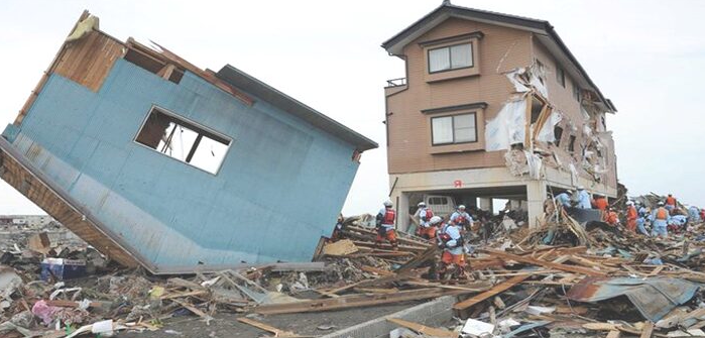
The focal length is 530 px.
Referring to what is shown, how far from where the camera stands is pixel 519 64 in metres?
21.5

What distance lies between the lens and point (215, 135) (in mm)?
11431

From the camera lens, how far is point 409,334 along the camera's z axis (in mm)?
7164

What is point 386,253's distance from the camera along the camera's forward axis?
530 inches

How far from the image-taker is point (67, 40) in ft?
33.0

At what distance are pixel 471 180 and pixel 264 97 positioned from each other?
499 inches

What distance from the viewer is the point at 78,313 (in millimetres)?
7207

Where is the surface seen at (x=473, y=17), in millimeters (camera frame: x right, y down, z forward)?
(5069, -6334, 22012)

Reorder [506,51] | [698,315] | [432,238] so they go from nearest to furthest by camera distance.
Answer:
[698,315]
[432,238]
[506,51]

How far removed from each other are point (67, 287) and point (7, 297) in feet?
5.42

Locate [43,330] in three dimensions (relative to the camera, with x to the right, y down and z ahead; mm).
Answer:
(-3928, 2054, 6684)

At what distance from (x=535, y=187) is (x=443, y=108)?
496 centimetres

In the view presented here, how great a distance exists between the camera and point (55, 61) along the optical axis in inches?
400

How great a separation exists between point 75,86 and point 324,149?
5.36 m

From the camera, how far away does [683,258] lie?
1308 cm

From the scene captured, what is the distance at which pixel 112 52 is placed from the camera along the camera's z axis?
10.4m

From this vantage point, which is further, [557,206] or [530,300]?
[557,206]

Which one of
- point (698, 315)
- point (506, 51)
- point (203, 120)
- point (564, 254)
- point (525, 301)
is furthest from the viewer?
point (506, 51)

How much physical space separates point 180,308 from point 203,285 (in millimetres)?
1058

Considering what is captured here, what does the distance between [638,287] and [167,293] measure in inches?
301

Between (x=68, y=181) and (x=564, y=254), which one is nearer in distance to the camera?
(x=68, y=181)

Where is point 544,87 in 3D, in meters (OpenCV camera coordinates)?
(8.44, -3.59, 23.13)
